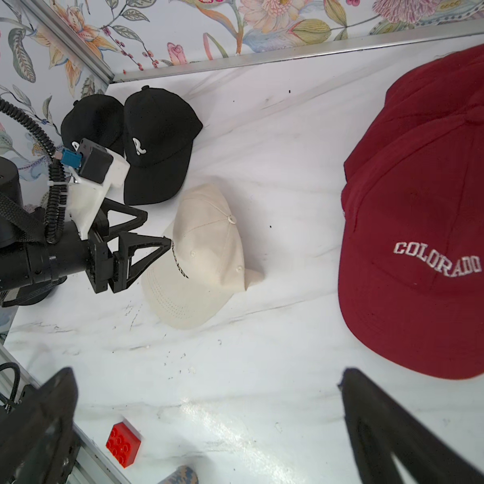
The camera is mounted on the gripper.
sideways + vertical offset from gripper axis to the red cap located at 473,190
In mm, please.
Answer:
It's 202 millimeters right and 22 millimeters up in the gripper's frame.
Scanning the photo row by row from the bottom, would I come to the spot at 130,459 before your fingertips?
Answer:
Yes.
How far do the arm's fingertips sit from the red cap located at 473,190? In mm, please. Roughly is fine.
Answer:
It measures 245 millimeters.
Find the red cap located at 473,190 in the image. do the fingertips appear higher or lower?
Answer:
In the image, the fingertips appear lower than the red cap located at 473,190.
